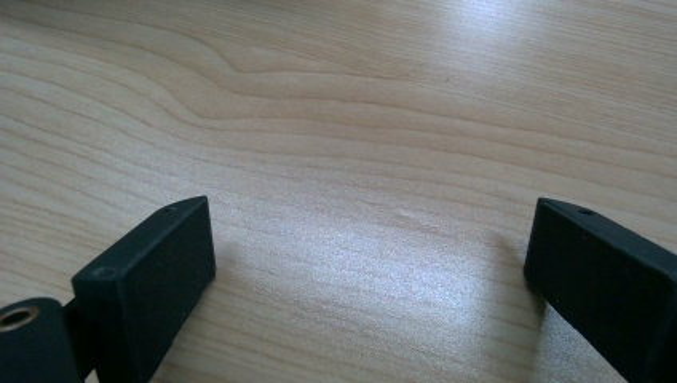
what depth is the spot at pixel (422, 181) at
12.1cm

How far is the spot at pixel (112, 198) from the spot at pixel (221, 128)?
4.5cm

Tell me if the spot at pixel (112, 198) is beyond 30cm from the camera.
no

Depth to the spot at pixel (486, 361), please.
9.3cm

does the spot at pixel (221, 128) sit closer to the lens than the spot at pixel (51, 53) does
yes

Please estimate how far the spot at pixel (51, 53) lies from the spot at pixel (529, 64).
21.3cm

